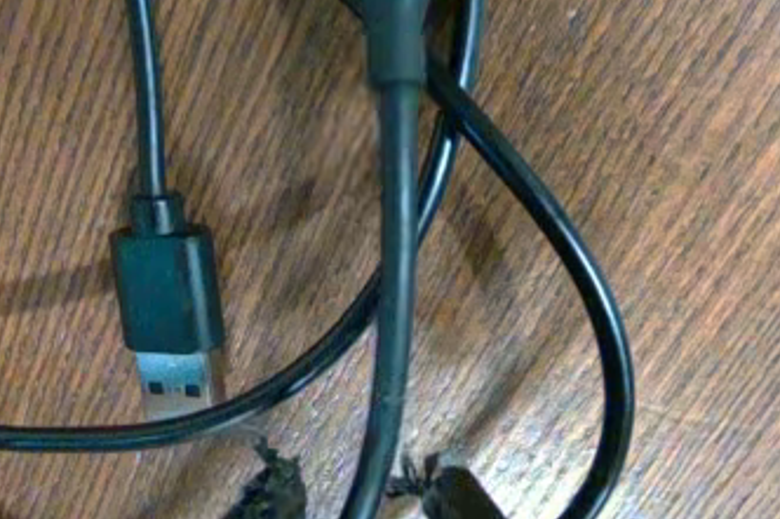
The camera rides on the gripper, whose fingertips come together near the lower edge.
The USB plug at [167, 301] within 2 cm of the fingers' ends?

No

